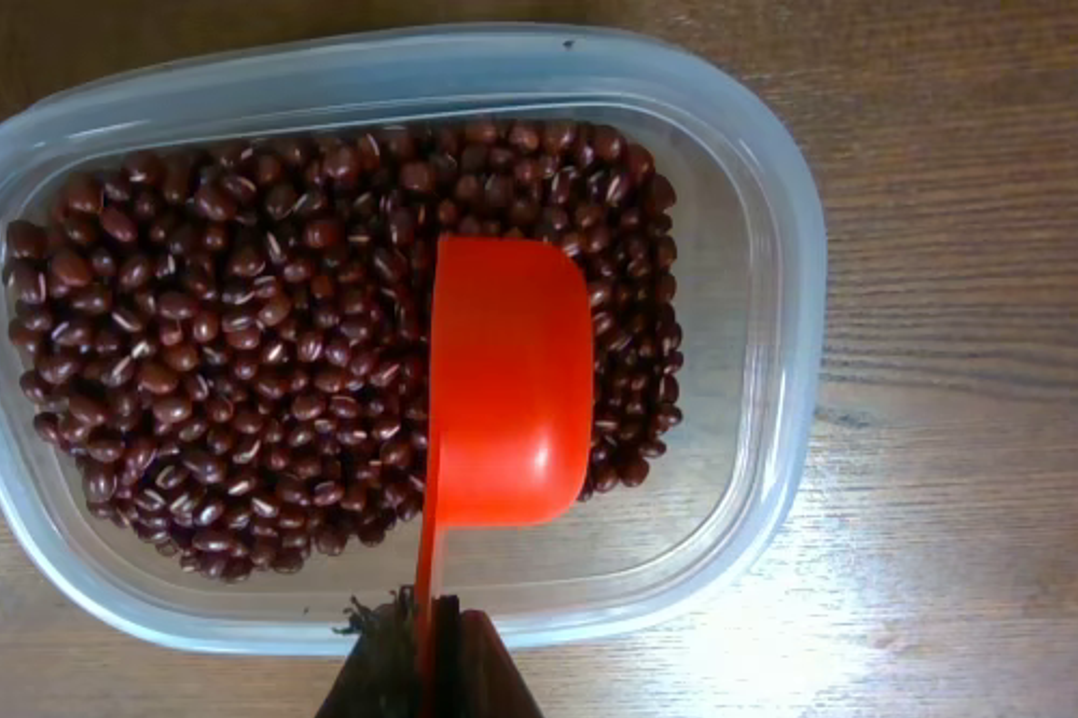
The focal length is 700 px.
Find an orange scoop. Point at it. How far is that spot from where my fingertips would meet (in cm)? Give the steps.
Where the fingertips would meet: at (441, 643), depth ≈ 9.5 cm
Orange scoop: at (514, 315), depth ≈ 11.9 cm
Ahead = object depth − fingertip depth = 11.9 − 9.5 = 2.4 cm
Right of the fingertips ≈ 1.2 cm
Down from the fingertips ≈ -4.7 cm
Straight-line distance = √(ahead² + right² + down²) = √(2.4² + 1.2² + (-4.7)²) = 5.4 cm
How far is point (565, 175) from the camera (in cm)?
15.0
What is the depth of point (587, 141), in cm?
14.9
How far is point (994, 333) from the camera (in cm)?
19.4
